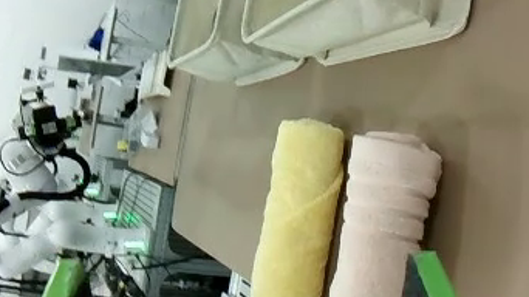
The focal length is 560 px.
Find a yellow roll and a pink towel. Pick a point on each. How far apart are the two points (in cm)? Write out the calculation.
Yellow roll: pixel (307, 164), depth ≈ 59.5 cm
Pink towel: pixel (392, 169), depth ≈ 44.5 cm
Offset in the image plane ≈ 5.7 cm
Depth offset = 59.5 − 44.5 = 15.0 cm
Distance = √(offset in the image plane² + depth offset²) = √(5.7² + 15.0²) = 16.0 cm
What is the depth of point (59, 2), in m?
4.765
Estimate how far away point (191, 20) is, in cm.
98.8
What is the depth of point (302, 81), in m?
0.772
